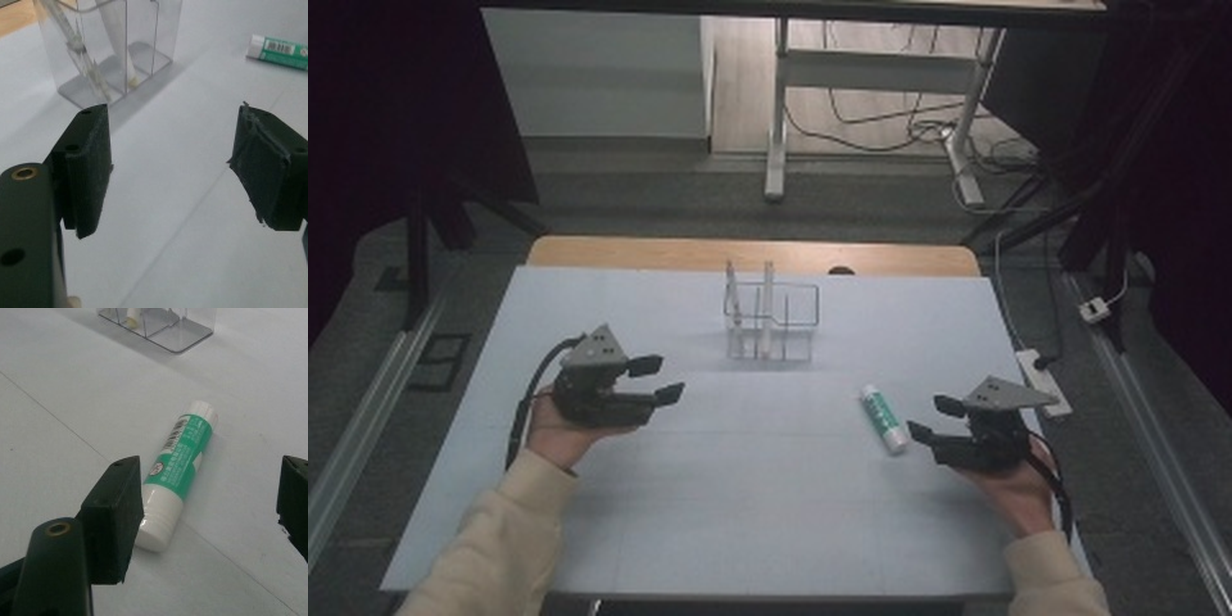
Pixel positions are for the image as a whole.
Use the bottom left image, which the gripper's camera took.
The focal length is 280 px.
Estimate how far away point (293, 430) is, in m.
0.20
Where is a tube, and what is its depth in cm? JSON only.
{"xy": [179, 472], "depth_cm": 15.1}
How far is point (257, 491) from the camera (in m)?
0.17
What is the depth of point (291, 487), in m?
0.09
